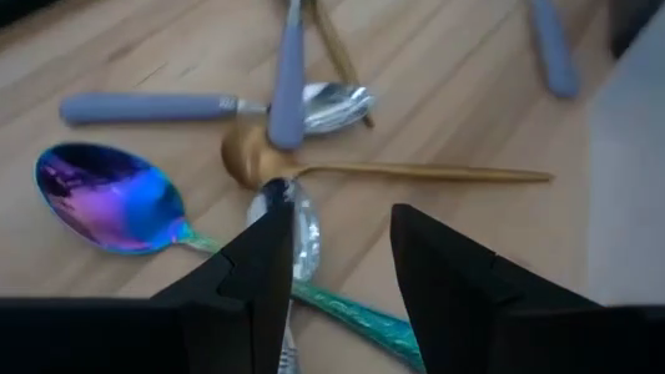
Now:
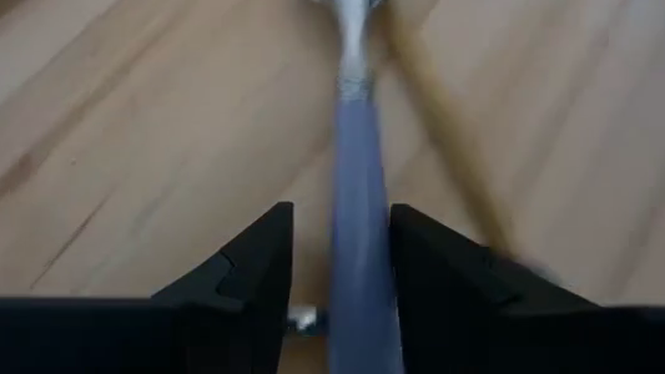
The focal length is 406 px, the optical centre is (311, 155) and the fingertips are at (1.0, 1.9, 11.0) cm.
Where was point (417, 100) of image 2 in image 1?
[324, 40]
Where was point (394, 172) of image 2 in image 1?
[310, 64]
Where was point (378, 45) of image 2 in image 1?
[309, 15]
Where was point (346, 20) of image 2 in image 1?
out of view
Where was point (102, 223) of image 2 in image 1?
[165, 72]
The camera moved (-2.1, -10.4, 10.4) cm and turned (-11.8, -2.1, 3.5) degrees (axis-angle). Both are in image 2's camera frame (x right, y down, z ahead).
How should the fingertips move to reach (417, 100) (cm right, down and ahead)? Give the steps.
In image 1: (324, 40)
Lens distortion: small
With the camera's turn undone = (324, 40) rotated by (11.8, 2.1, -3.5) degrees = (330, -59)
Shift in y = -59 - 100 = -159 px
Pixels from centre = -59 - 155 = -214 px
Depth = (focal length · move down - pixels from centre · move ahead) / shift = (406 · (-10.4) - (-214) · 10.4) / (-159) = (-4222.4 - (-2225.6)) / (-159) = -1996.8 / (-159) = 12.6 cm
Right of the camera = (x - centre x) · depth / focal length = (417 - 311) · 12.6 / 406 = 3.3 cm
Down from the camera = (y - centre y) · depth / focal length = (100 - 155) · 12.6 / 406 = -1.7 cm
Offset = (right, down, depth) - fingertips = (3.3, -1.7, 12.6) - (1.0, 1.9, 11.0) = (2.3, -3.6, 1.6) cm
Would the fingertips close on that exact spot? no
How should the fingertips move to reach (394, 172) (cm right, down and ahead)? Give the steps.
In image 1: (310, 64)
Lens distortion: small
With the camera's turn undone = (310, 64) rotated by (11.8, 2.1, -3.5) degrees = (317, -30)
Shift in y = -30 - 172 = -202 px
Pixels from centre = -30 - 155 = -185 px
Depth = (focal length · move down - pixels from centre · move ahead) / shift = (406 · (-10.4) - (-185) · 10.4) / (-202) = (-4222.4 - (-1924)) / (-202) = -2298.4 / (-202) = 11.4 cm
Right of the camera = (x - centre x) · depth / focal length = (394 - 311) · 11.4 / 406 = 2.3 cm
Down from the camera = (y - centre y) · depth / focal length = (172 - 155) · 11.4 / 406 = 0.5 cm
Offset = (right, down, depth) - fingertips = (2.3, 0.5, 11.4) - (1.0, 1.9, 11.0) = (1.3, -1.4, 0.4) cm
Would the fingertips close on that exact spot? maybe
